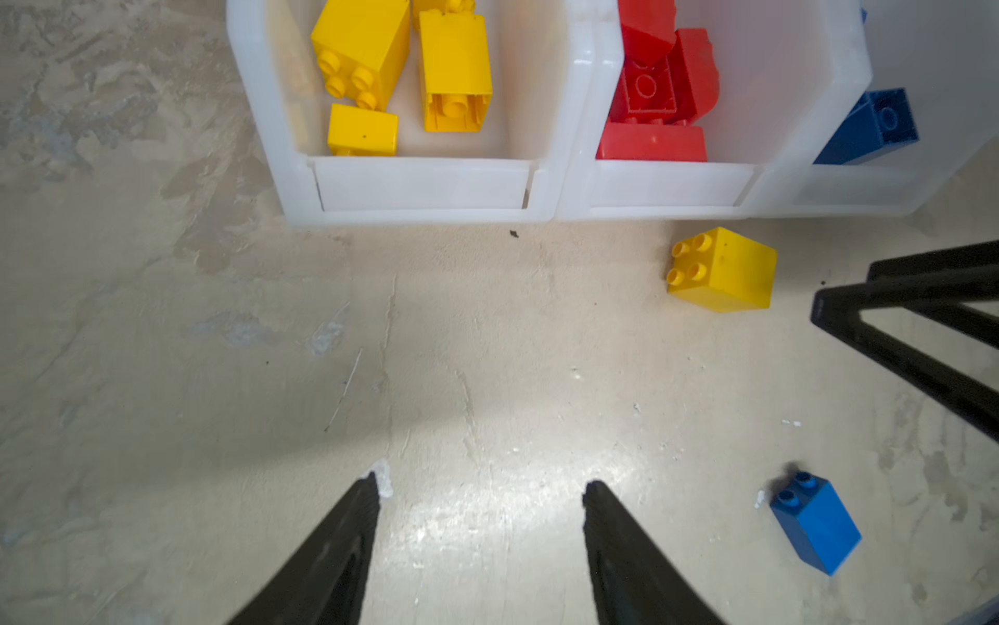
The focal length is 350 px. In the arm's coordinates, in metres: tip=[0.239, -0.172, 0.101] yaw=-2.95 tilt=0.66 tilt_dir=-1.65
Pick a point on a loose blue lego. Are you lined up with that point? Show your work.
Loose blue lego: pixel (816, 522)
Spot straight below the gripper: (452, 439)
Gap right in the image ~ 0.203 m
Gap up in the image ~ -0.047 m
Image right, in the arm's axes = (cos(yaw), sin(yaw)) = (cos(-2.95), sin(-2.95)) = (-0.982, -0.190)
Image up, in the arm's axes = (-sin(yaw), cos(yaw)) = (0.190, -0.982)
Move = gap right * image right + gap up * image up = 0.203 * (-0.982, -0.190) + (-0.047) * (0.190, -0.982) = (-0.208, 0.008) m
Goal = tip + move = (0.239, -0.172) + (-0.208, 0.008) = (0.031, -0.164) m
Distance to move = sqrt((-0.208)**2 + 0.008**2) = 0.208 m
Lined up (within 0.02 m)? 0.208 >= 0.02, so no
